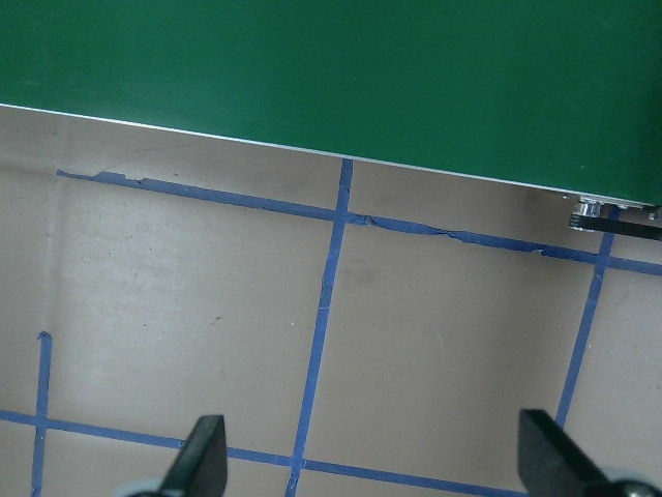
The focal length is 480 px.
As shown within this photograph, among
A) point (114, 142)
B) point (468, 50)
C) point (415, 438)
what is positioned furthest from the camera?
point (415, 438)

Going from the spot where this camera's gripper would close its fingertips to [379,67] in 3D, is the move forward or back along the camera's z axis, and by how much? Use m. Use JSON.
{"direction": "forward", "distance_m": 0.179}

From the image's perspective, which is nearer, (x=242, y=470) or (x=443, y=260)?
(x=443, y=260)

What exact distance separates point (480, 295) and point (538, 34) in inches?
8.58

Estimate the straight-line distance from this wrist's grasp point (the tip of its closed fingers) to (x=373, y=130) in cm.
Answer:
23.3

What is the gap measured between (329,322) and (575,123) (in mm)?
256

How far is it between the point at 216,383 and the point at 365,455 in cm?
15.8

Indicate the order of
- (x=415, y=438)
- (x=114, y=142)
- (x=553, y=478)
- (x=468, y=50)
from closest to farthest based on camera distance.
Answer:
(x=553, y=478)
(x=468, y=50)
(x=114, y=142)
(x=415, y=438)

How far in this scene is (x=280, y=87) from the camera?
341 mm

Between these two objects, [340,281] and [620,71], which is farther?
[340,281]

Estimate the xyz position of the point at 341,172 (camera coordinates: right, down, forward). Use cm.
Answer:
(0.8, -6.7, 42.1)

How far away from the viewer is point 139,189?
42.3 centimetres

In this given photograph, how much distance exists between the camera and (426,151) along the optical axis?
0.347m

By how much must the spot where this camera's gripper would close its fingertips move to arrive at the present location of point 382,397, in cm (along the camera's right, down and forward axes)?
(3.4, 8.2, 29.3)

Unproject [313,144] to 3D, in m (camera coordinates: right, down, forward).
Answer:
(-0.014, -0.075, 0.345)

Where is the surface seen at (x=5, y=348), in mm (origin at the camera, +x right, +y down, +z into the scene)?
(-305, 93, 446)

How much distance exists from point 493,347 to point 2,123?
1.573 feet

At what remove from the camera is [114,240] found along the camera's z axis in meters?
0.430

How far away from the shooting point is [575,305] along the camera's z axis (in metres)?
0.439

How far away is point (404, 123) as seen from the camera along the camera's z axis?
13.55 inches

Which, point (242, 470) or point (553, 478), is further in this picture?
point (242, 470)

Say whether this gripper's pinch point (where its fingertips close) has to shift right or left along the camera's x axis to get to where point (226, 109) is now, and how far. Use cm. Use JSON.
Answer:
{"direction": "left", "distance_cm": 8.8}

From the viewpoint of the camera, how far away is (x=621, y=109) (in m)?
0.343

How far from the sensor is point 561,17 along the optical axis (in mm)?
335

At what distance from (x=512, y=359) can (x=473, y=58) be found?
0.885 feet

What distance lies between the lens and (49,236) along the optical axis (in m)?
0.430

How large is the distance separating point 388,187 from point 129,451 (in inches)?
13.84
